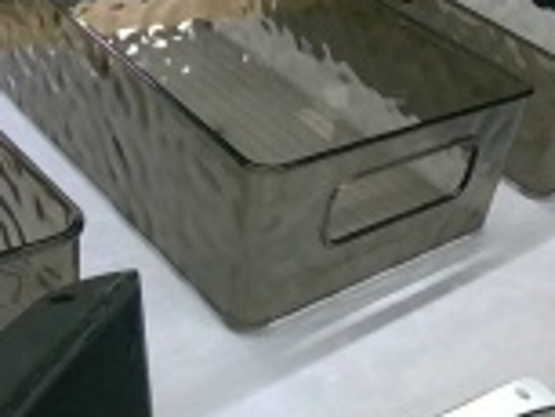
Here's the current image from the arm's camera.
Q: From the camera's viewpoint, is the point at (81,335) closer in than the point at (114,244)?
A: yep
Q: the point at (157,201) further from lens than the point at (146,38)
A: nope
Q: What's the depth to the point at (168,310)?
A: Depth: 12.4 in.
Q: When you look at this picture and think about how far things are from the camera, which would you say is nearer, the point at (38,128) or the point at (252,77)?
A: Closer: the point at (38,128)
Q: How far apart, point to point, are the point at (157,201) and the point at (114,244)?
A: That's roughly 1.3 in.
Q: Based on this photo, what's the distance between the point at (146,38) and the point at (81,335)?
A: approx 17.4 in
